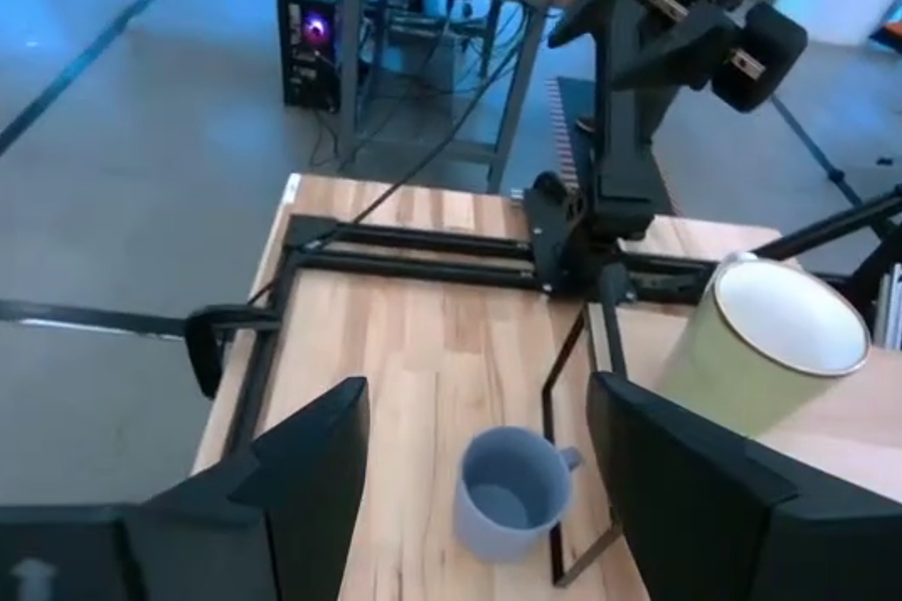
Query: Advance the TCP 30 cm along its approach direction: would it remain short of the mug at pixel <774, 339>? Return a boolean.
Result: false
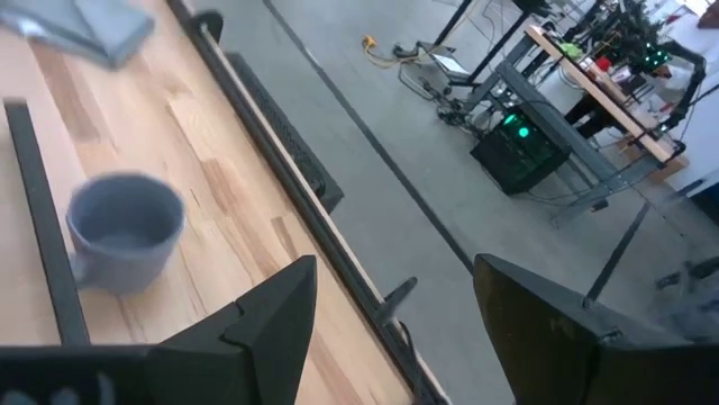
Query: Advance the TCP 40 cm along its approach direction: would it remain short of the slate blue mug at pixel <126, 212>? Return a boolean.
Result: false
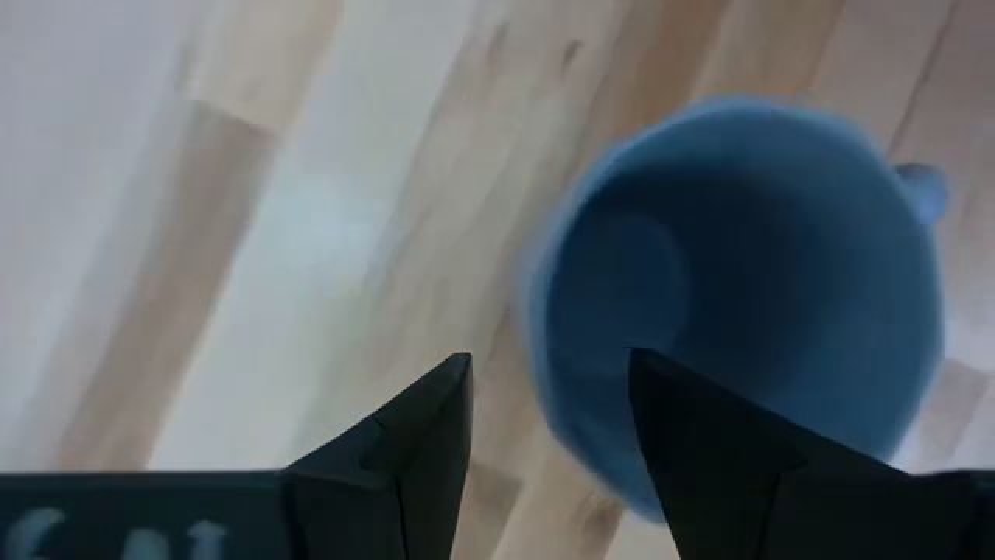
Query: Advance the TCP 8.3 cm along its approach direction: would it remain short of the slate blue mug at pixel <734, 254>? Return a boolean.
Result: false
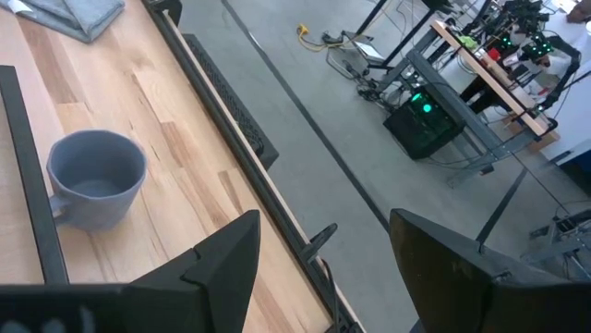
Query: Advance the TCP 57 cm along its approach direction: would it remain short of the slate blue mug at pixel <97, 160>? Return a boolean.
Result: false
